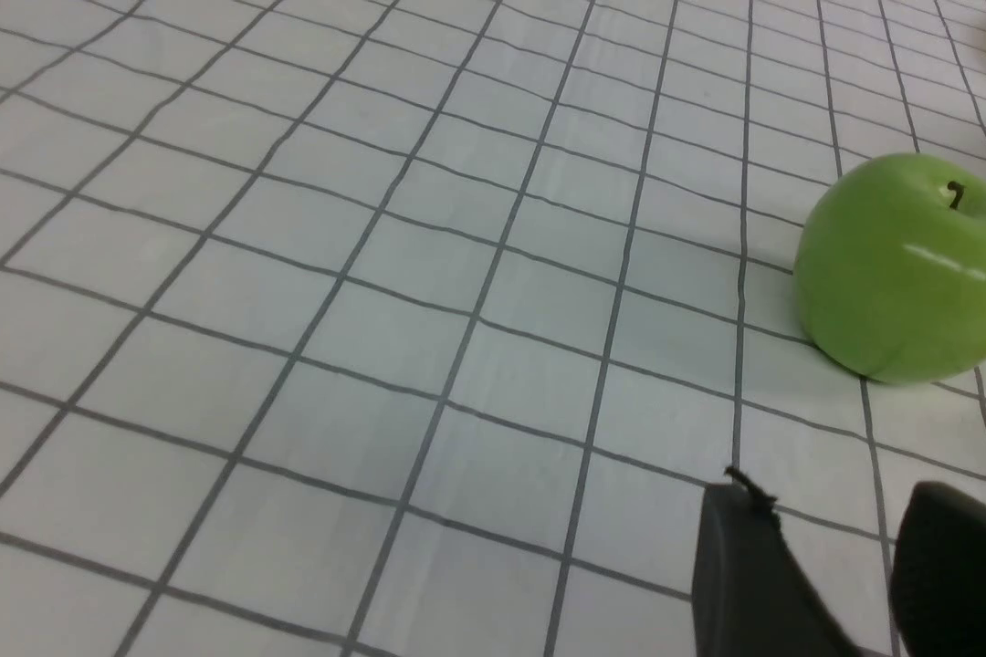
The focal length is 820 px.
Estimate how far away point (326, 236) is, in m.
0.299
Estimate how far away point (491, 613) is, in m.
0.216
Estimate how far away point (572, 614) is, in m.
0.220
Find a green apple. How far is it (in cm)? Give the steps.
Location: (918, 258)
Edge pixels: (864, 374), (965, 172)
Size in pixels = sqrt((965 - 864)^2 + (374 - 172)^2) = 226 px
Real size ≈ 7.7 cm
Depth = focal length * real size / size in pixels = 820 * 7.7 / 226 = 27.9 cm
